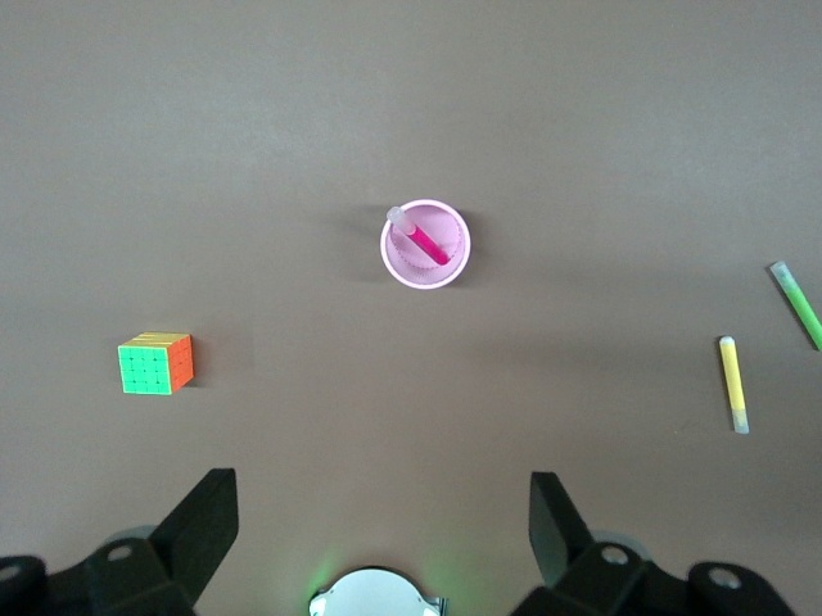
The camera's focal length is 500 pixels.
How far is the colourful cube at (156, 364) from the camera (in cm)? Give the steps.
Real size: about 7.7 cm
Endpoints: (156, 333), (156, 394)
Size in pixels = 394 - 333 = 61 px
Distance from the camera = focal length * real size / size in pixels = 500 * 7.7 / 61 = 63.1 cm
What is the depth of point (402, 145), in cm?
56.9
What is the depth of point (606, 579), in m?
0.10
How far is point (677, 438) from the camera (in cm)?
64.4
